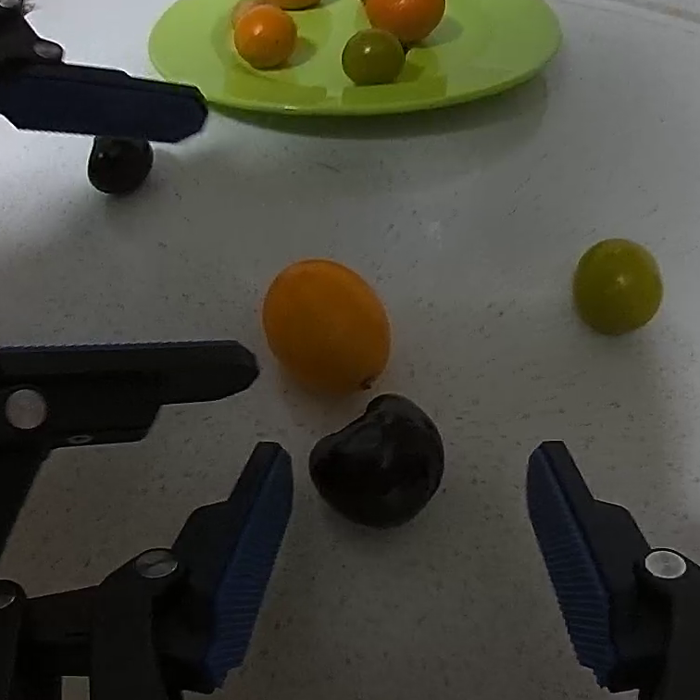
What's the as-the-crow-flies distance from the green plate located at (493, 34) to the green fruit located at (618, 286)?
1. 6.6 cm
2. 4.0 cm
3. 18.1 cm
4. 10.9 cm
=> 3
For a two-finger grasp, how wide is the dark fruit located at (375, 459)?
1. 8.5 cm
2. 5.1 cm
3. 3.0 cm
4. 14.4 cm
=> 3
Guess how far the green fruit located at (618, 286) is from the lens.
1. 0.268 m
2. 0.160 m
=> 2
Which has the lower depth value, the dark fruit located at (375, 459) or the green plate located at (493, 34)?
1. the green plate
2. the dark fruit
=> 2
